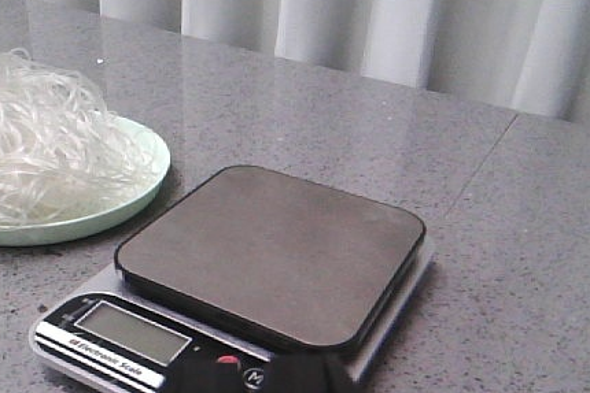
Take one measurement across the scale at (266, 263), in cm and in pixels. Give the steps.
True span ≈ 21.7 cm
Edges: (52, 309), (432, 253)
Apparent span = √((432 − 52)² + (309 − 253)²) = 384 px
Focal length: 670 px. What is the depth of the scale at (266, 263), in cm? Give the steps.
Distance = focal length × true span ÷ apparent span = 670 × 21.7 ÷ 384 = 37.9 cm
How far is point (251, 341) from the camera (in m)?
0.322
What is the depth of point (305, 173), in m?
0.529
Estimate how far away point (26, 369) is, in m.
0.333
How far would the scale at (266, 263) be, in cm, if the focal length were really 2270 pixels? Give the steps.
Distance = focal length × true span ÷ apparent span = 2270 × 21.7 ÷ 384 = 128.3 cm
